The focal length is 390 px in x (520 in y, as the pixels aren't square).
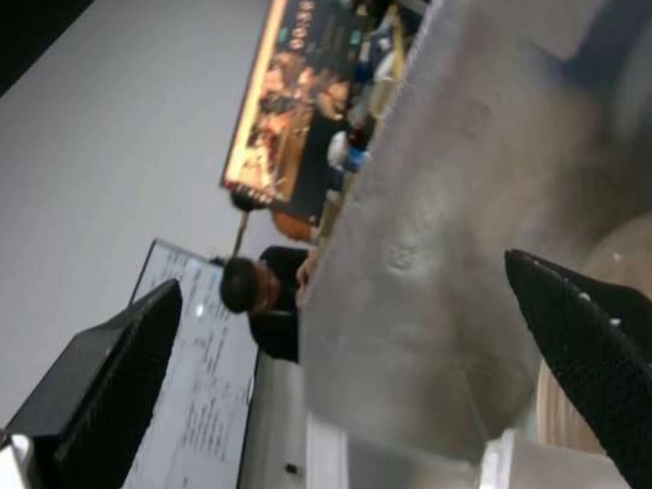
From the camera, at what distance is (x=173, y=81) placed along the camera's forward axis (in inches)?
135.42

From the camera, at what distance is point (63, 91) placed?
2889mm

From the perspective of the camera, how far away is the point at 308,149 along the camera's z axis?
1.38 meters

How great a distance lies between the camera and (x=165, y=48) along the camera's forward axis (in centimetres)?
359.3

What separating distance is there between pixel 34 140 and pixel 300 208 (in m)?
2.37

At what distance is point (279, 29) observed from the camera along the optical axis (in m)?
1.45

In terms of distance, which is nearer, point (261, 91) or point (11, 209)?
point (261, 91)

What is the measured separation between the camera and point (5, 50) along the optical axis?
271.8 centimetres

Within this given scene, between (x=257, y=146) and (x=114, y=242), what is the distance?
165.7cm

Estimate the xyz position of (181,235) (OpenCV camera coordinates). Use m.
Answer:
(-1.035, -0.047, 2.727)

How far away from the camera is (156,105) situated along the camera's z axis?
126.84 inches

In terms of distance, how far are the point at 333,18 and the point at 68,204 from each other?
6.720 feet

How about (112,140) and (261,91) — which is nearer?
(261,91)

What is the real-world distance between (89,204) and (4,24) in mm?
1339

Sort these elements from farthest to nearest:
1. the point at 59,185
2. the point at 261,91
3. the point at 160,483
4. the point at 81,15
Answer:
the point at 81,15, the point at 59,185, the point at 160,483, the point at 261,91

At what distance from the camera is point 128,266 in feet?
8.06

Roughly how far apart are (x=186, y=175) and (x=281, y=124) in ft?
6.16

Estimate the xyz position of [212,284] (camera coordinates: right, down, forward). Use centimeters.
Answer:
(-76.3, 20.2, 257.7)

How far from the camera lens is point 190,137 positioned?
3.21 metres

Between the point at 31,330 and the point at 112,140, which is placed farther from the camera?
the point at 112,140

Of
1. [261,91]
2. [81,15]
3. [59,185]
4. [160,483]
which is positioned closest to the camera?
[261,91]

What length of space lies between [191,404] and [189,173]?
1435 mm

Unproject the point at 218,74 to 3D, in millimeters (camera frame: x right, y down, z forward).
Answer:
(-1052, -1240, 3728)
